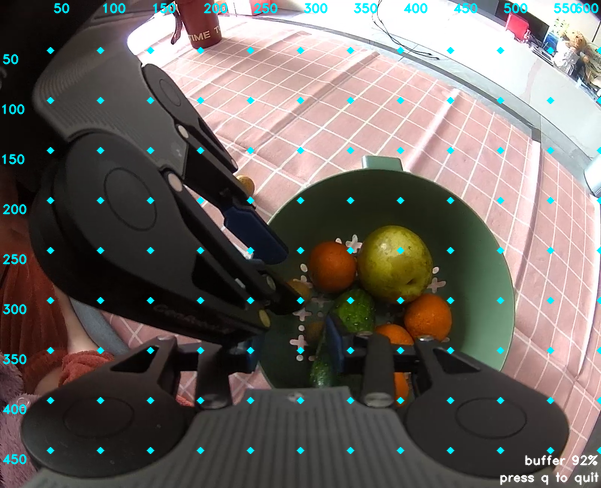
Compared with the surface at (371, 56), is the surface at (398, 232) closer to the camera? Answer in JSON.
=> {"answer": true}
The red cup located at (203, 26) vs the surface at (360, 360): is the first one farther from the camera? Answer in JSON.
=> {"answer": true}
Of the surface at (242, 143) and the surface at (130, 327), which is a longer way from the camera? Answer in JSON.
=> {"answer": "surface at (242, 143)"}
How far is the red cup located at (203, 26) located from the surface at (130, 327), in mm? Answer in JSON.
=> {"answer_mm": 560}
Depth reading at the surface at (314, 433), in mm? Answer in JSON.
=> {"answer_mm": 46}
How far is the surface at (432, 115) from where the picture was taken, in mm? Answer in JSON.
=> {"answer_mm": 340}
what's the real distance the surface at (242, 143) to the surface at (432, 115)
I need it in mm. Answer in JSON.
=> {"answer_mm": 274}
